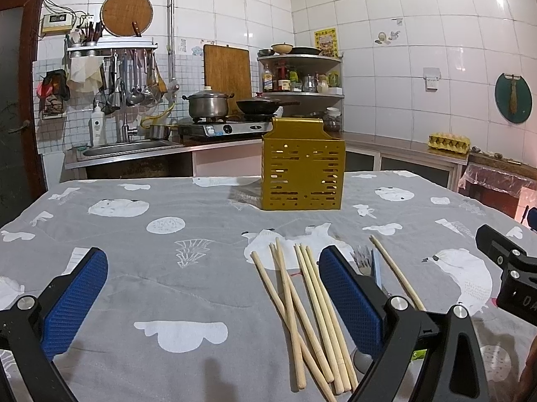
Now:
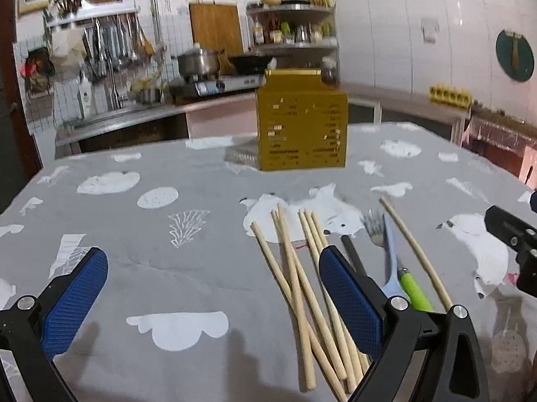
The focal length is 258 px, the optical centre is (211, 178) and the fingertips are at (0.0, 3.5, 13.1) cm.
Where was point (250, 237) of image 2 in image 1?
[250, 264]
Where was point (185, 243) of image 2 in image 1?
[191, 265]
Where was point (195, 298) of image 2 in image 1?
[198, 312]
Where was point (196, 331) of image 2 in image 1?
[198, 338]
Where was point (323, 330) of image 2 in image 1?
[313, 341]
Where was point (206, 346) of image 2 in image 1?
[206, 350]
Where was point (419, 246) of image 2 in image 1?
[405, 277]
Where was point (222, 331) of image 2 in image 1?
[222, 339]
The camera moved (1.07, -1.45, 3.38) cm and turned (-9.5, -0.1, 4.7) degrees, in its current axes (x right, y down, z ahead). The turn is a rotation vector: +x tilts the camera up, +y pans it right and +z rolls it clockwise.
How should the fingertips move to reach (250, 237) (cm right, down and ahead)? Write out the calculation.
Match in image 1: (250, 264)
Lens distortion: too large to triangulate
Depth by eye: about 27.0 cm
Right of the camera: about 4.2 cm
Down from the camera: about 6.4 cm
Offset = (right, down, depth) - fingertips = (4.2, 6.4, 27.0) - (0.0, 3.5, 13.1) = (4.2, 2.9, 13.9) cm
Would the fingertips close on that exact spot? no
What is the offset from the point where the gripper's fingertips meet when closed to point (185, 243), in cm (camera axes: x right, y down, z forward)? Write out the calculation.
Match in image 1: (191, 265)
Lens distortion: too large to triangulate
Depth by eye: about 27.1 cm
Right of the camera: about -2.8 cm
Down from the camera: about 7.1 cm
Offset = (right, down, depth) - fingertips = (-2.8, 7.1, 27.1) - (0.0, 3.5, 13.1) = (-2.8, 3.6, 14.0) cm
Would the fingertips close on that exact spot? no
